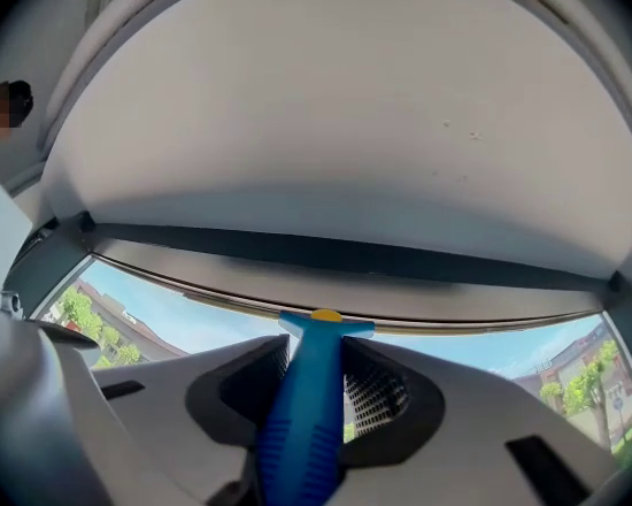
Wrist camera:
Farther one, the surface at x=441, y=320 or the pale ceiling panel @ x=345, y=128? The surface at x=441, y=320.
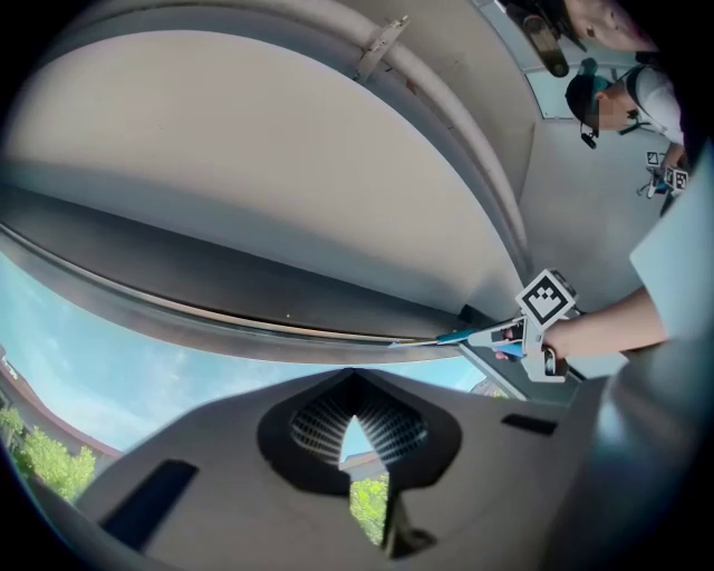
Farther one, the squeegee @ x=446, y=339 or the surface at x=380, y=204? The squeegee @ x=446, y=339.
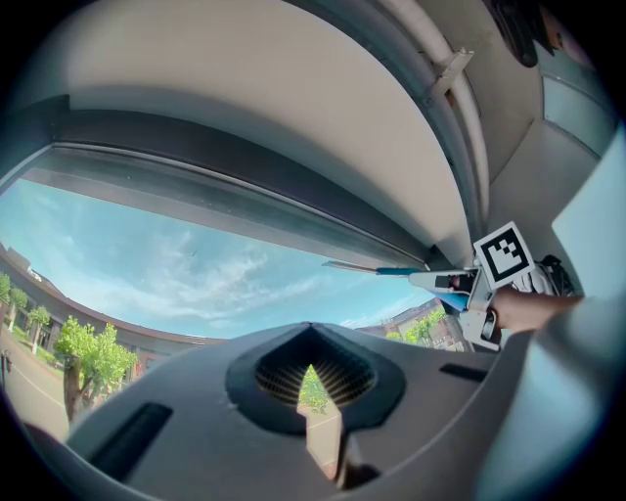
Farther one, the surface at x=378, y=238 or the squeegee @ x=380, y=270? The surface at x=378, y=238.
